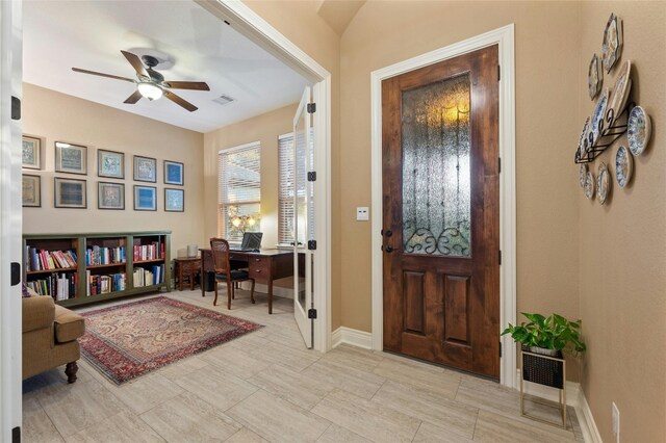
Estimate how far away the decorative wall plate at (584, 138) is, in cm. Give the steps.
Opposite edges: (586, 118), (584, 158)
True size ≈ 21.5 cm
Apparent size = √((586 − 584)² + (158 − 118)²) = 40 px
Focal length ≈ 280 px
Depth = focal length × true size ÷ apparent size = 280 × 21.5 ÷ 40 = 150.5 cm
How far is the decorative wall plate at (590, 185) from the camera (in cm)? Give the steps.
Opposite edges: (589, 171), (589, 200)
True size ≈ 15.4 cm
Apparent size = 200 − 171 = 29 px
Depth = focal length × true size ÷ apparent size = 280 × 15.4 ÷ 29 = 148.7 cm
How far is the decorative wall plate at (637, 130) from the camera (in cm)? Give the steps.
Opposite edges: (641, 106), (636, 156)
True size ≈ 17.1 cm
Apparent size = √((641 − 636)² + (156 − 106)²) = 50 px
Depth = focal length × true size ÷ apparent size = 280 × 17.1 ÷ 50 = 95.8 cm
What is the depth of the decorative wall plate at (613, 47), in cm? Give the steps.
Opposite edges: (613, 13), (607, 73)
True size ≈ 25.7 cm
Apparent size = √((613 − 607)² + (73 − 13)²) = 60 px
Depth = focal length × true size ÷ apparent size = 280 × 25.7 ÷ 60 = 119.9 cm
